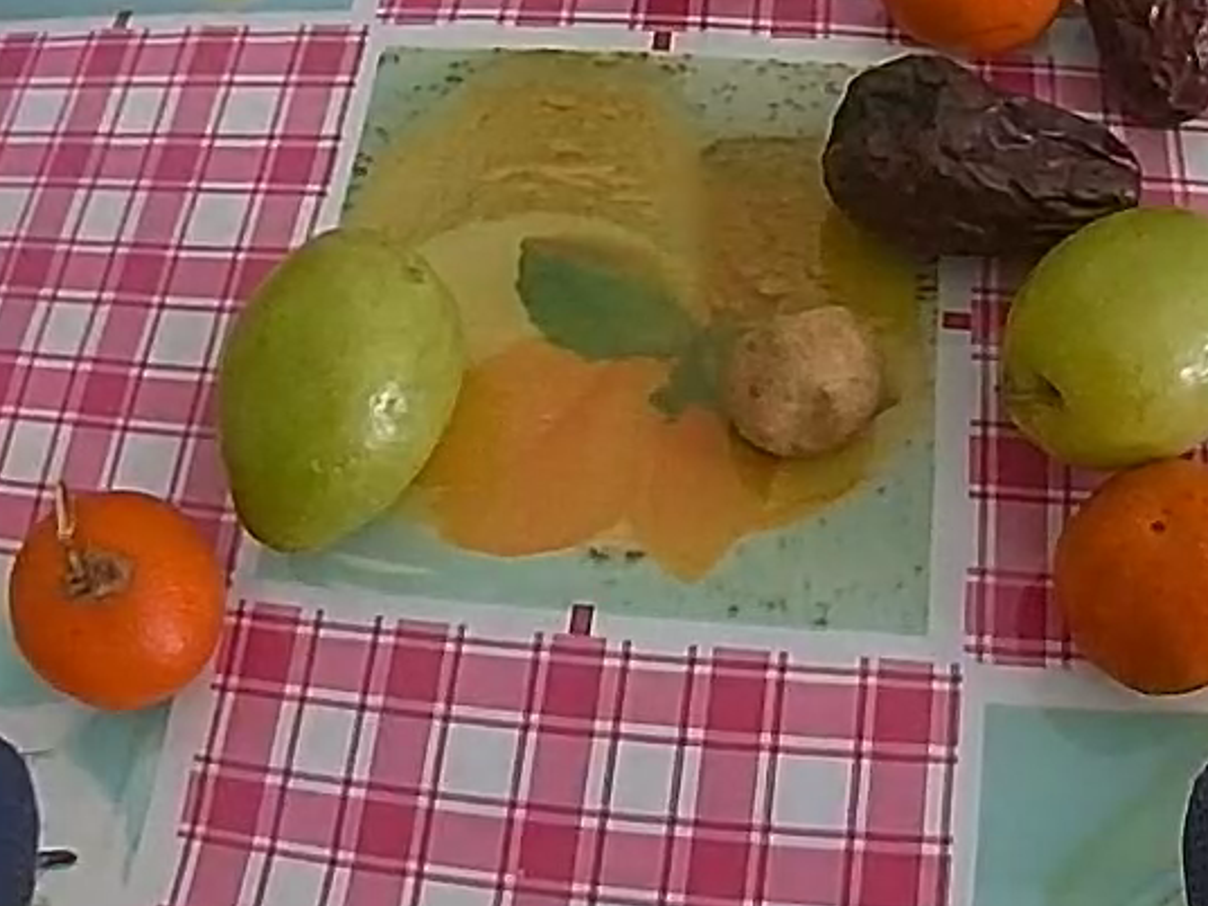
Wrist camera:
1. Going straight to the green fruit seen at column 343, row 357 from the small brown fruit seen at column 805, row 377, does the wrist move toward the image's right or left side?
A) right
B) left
B) left
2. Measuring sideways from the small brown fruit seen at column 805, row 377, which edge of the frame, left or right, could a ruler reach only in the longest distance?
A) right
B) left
B) left
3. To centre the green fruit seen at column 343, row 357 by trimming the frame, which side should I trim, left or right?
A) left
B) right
B) right
